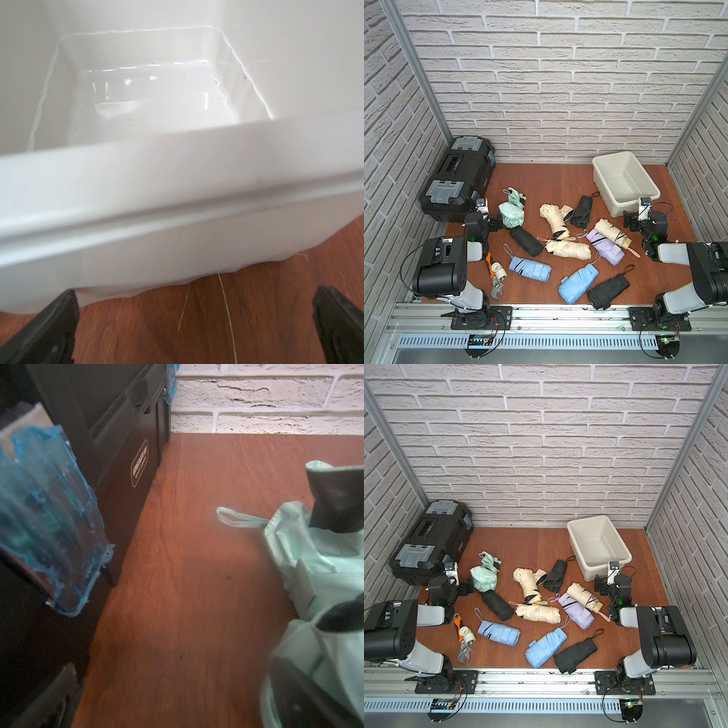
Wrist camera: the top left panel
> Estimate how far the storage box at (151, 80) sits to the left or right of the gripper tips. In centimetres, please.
6.2 centimeters left.
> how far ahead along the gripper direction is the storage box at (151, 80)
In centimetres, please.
22.7 centimeters.
